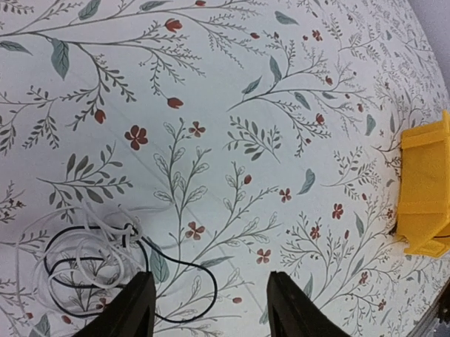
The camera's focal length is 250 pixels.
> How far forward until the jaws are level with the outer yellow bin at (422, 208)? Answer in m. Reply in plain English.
Looking down the gripper's axis, the fingertips are behind the outer yellow bin at (422, 208) by 0.111 metres.
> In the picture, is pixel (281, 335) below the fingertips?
Yes.
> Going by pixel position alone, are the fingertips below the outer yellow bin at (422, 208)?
Yes.
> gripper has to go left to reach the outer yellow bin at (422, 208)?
no
